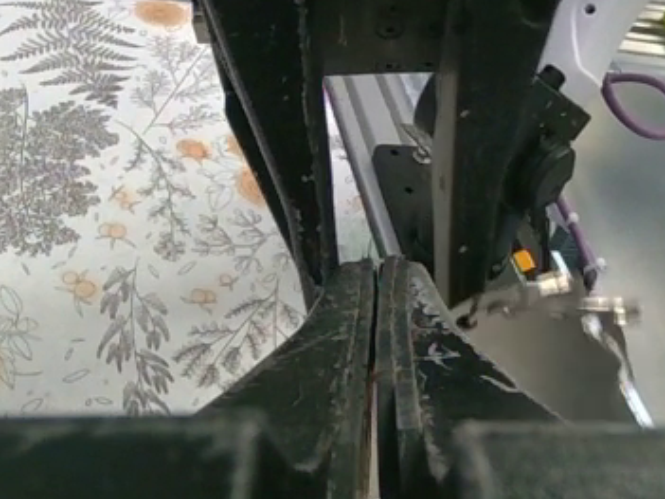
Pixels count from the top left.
Prompt: Order the point at (161, 395) and the point at (334, 112) by distance to the camera: which is closest?
Response: the point at (161, 395)

Prompt: Order the point at (544, 283) and the point at (160, 403) by distance to the camera: which is closest?
Response: the point at (160, 403)

Prompt: The point at (334, 112) is how far from the point at (544, 283)? Give it in millimetres.
Response: 210 mm

Prompt: Give the 3D distance separating the point at (429, 236) and the point at (161, 395). Give it in millimetres.
Response: 190 mm

